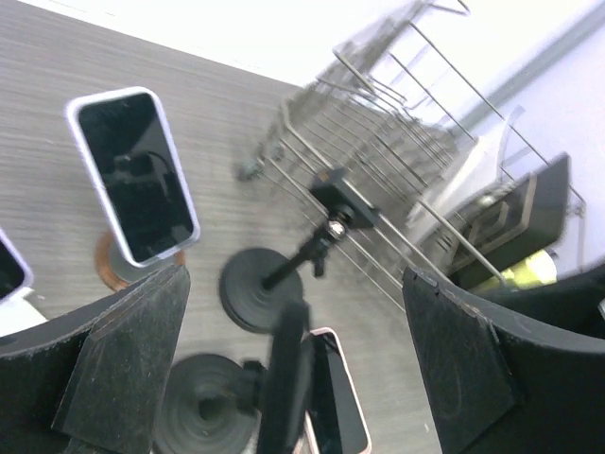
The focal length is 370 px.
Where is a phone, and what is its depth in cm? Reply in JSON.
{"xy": [118, 127], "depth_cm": 30.4}
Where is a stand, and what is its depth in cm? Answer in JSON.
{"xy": [259, 278], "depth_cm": 45.8}
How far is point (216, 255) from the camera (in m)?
0.464
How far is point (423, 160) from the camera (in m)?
0.801
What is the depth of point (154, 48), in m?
0.573
